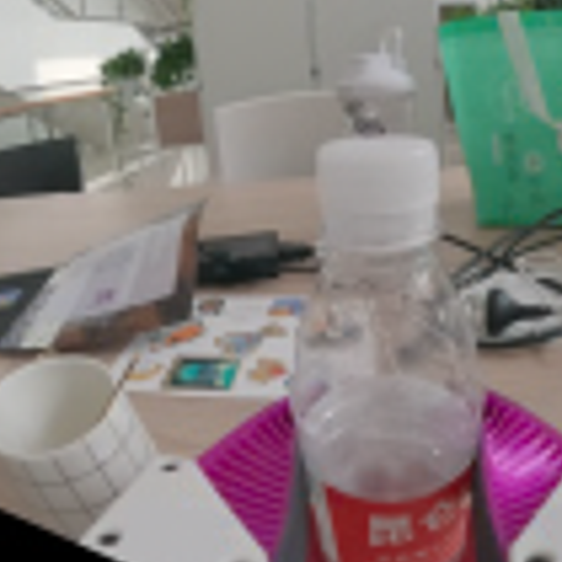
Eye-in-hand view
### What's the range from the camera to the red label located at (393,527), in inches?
approximately 4.6in

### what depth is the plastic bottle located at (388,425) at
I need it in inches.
approximately 4.1in

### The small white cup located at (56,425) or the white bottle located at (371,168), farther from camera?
the small white cup

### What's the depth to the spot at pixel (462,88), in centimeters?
approximately 46.4cm

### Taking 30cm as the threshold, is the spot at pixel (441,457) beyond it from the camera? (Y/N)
N

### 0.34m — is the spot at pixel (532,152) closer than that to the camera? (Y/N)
N

